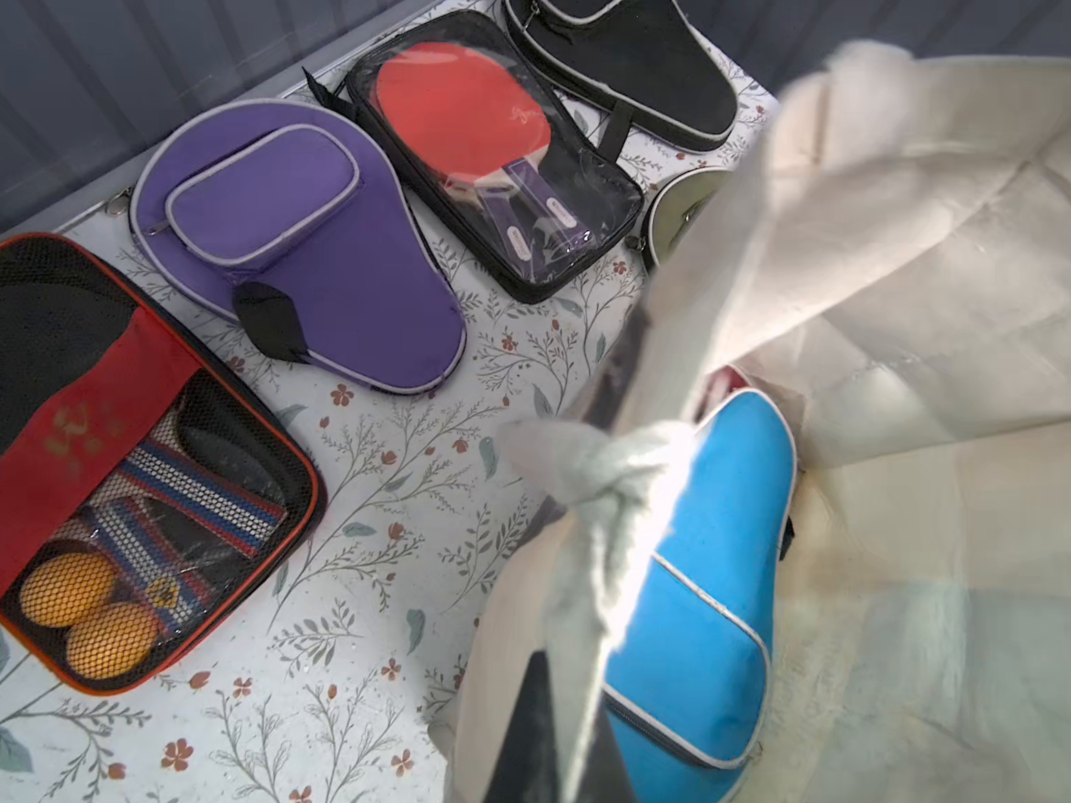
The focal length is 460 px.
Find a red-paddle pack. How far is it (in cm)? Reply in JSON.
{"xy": [108, 492], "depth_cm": 28.9}
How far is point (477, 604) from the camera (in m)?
0.347
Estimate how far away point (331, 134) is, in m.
0.397
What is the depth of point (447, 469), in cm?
36.8
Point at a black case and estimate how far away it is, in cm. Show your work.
Position in the image: (599, 193)
Opposite edges: (394, 38), (591, 263)
Size in pixels = sqrt((591 - 394)^2 + (263 - 38)^2) = 299 px
True size ≈ 27.2 cm
Depth = focal length * true size / size in pixels = 460 * 27.2 / 299 = 41.8 cm
